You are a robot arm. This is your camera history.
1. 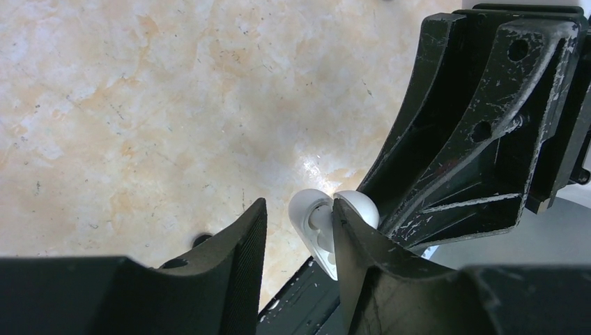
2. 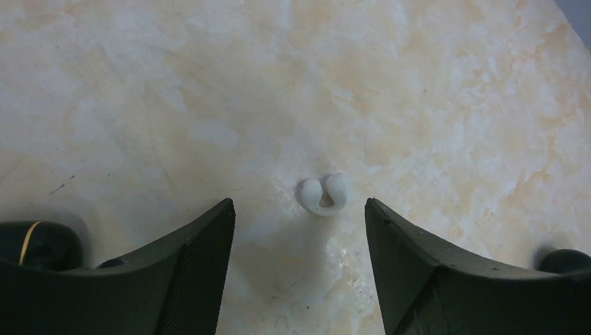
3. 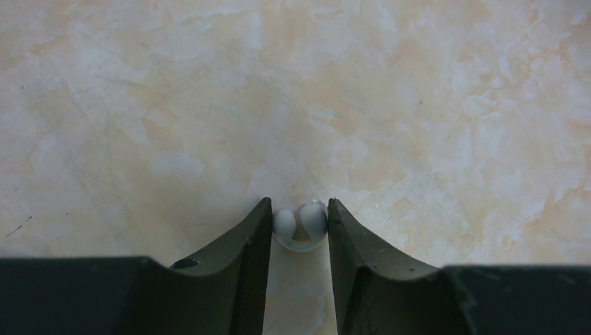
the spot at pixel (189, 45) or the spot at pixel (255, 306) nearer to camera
the spot at pixel (255, 306)
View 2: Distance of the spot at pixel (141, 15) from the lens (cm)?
16.0 centimeters
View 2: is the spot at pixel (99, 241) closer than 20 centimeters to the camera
yes
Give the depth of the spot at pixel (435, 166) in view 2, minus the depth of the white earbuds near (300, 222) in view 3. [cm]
4.8 centimeters
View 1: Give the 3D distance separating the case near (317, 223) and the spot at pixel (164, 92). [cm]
20.8 centimeters
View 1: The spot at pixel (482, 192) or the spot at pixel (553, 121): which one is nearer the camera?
the spot at pixel (553, 121)
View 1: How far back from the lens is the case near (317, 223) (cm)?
15.2 centimeters
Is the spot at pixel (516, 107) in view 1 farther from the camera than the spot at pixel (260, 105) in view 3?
no
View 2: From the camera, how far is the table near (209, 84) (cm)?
16.5 centimeters
